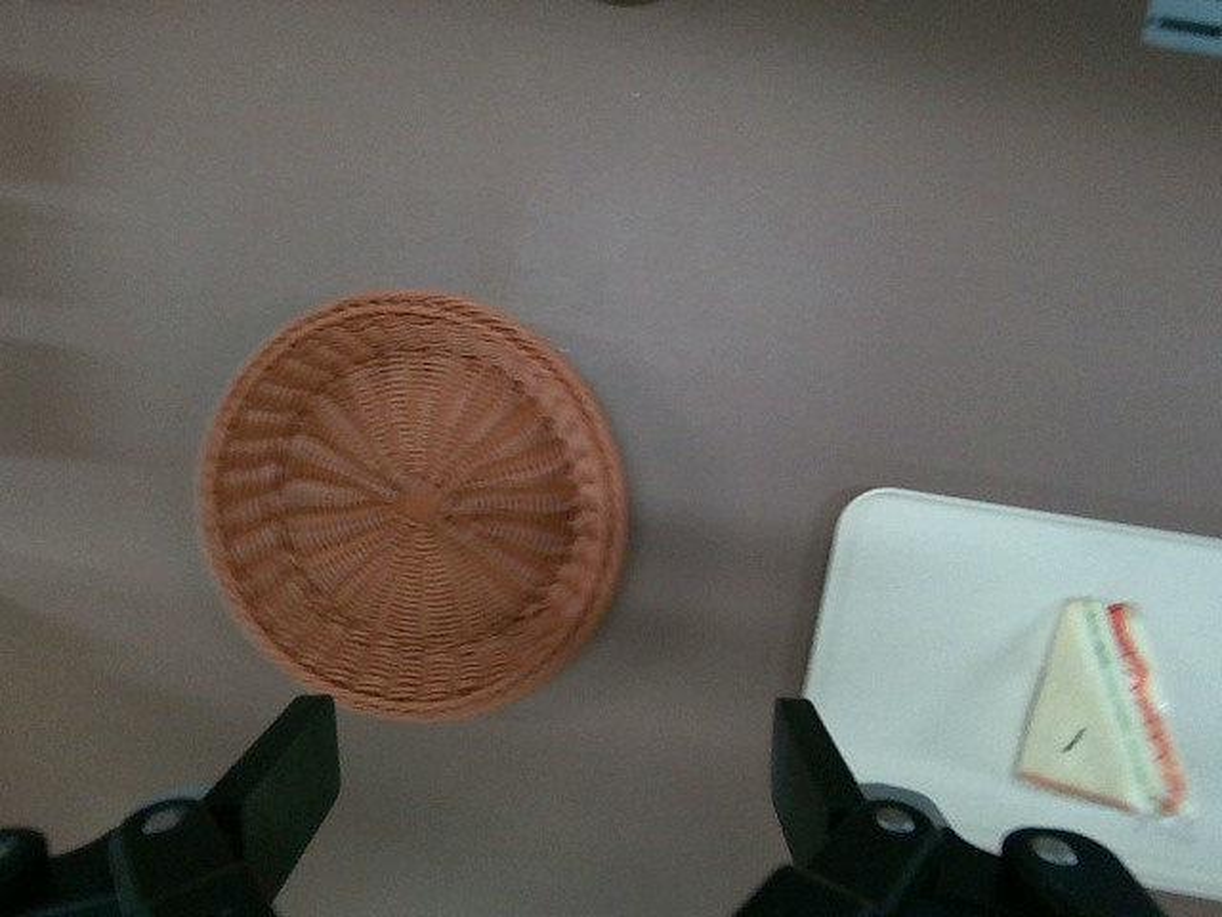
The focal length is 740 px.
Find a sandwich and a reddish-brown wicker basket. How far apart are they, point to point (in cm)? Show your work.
Sandwich: pixel (1096, 709), depth ~ 48.8 cm
Reddish-brown wicker basket: pixel (411, 503), depth ~ 53.4 cm
Offset in the image plane ~ 48.6 cm
Depth offset = 53.4 - 48.8 = 4.6 cm
Distance = sqrt(offset in the image plane**2 + depth offset**2) = sqrt(48.6**2 + 4.6**2) = 48.8 cm
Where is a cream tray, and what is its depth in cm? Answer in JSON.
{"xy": [917, 612], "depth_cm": 53.9}
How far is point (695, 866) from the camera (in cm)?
57.2
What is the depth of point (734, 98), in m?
0.506
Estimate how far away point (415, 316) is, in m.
0.485
